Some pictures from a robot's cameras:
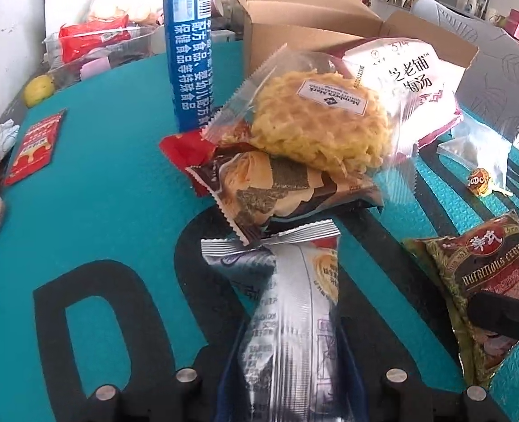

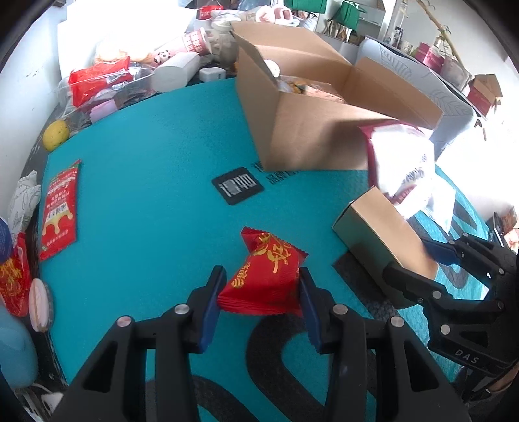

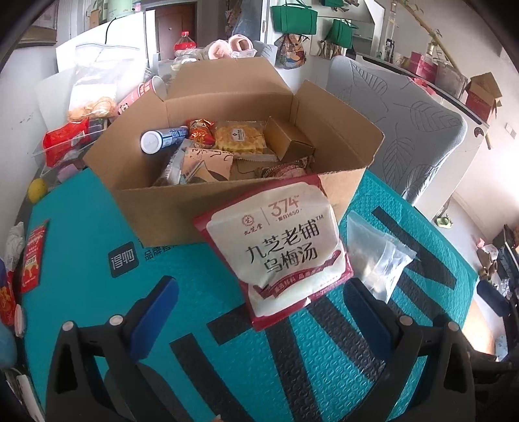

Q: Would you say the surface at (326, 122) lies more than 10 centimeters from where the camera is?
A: yes
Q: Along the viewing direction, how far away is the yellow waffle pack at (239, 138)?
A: Roughly 29.0 centimeters.
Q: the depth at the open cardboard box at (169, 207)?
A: It's about 15.2 centimeters away.
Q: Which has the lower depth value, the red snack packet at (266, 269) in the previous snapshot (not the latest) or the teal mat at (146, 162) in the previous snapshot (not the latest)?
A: The red snack packet, it seems.
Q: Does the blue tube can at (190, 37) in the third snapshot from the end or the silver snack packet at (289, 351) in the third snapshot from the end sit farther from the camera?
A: That's the blue tube can.
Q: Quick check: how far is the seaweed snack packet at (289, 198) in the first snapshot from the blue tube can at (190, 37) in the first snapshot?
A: That's roughly 11.2 centimeters.
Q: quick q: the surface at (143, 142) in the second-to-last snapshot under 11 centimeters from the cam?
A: no
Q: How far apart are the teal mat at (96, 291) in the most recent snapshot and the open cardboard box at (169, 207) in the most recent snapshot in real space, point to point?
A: The distance is about 13.8 centimeters.
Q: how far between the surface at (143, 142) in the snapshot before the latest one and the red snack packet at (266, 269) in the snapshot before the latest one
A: I'd say 21.6 centimeters.
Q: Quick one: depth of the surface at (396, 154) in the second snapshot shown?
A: 14.6 centimeters.
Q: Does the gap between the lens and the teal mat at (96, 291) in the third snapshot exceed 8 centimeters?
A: yes
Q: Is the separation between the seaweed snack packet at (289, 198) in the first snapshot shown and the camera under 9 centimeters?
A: no
